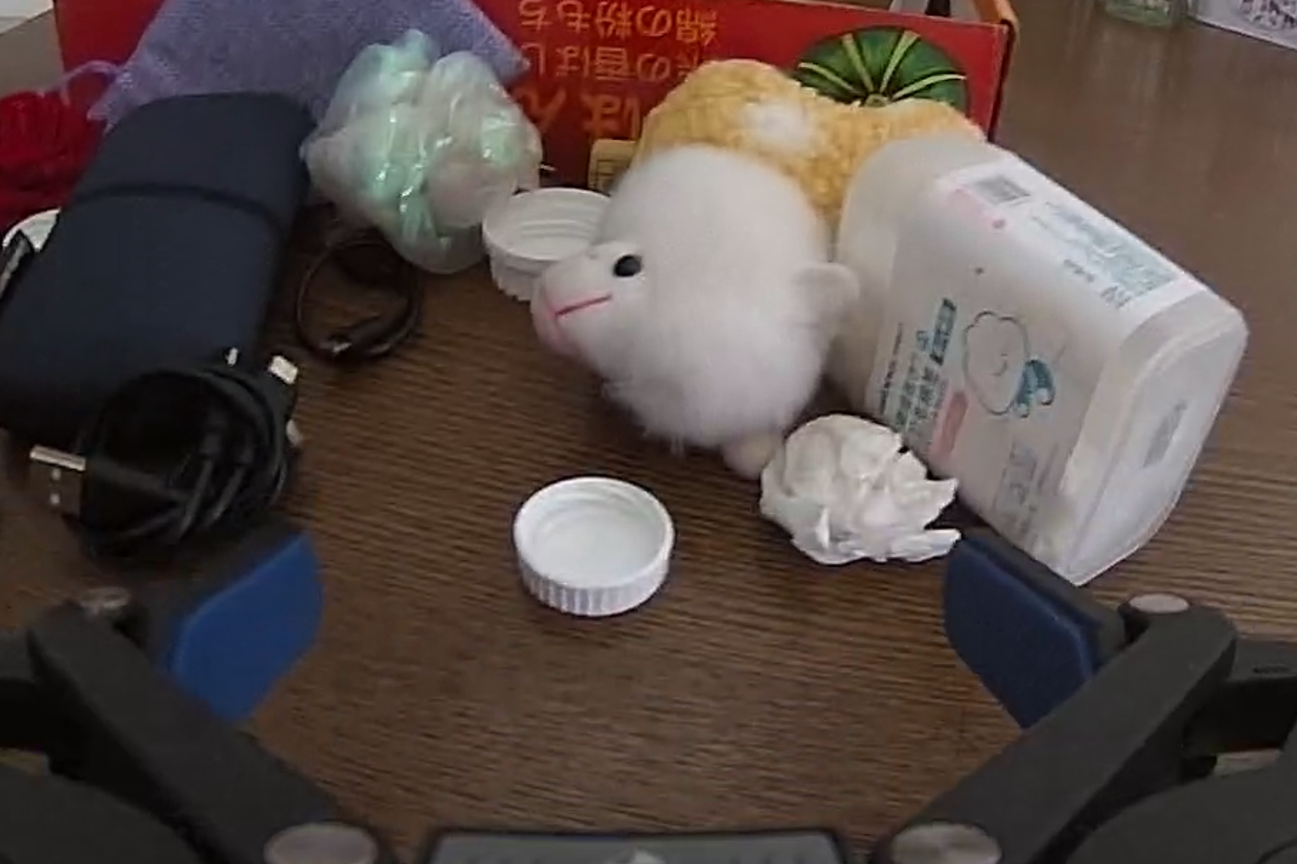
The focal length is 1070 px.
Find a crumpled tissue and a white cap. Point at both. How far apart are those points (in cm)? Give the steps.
Crumpled tissue: pixel (852, 487), depth: about 20.3 cm
White cap: pixel (594, 544), depth: about 20.2 cm
Difference in the image plane: about 5.1 cm
Depth difference = 20.3 - 20.2 = 0.1 cm
Distance = sqrt(difference in the image plane^2 + depth difference^2) = sqrt(5.1^2 + 0.1^2) = 5.1 cm
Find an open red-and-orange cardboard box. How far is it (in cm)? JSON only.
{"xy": [709, 16], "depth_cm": 30.3}
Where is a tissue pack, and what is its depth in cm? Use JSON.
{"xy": [1037, 344], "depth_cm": 18.4}
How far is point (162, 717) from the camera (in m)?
0.068
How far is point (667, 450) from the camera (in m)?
0.239
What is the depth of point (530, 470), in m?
0.231
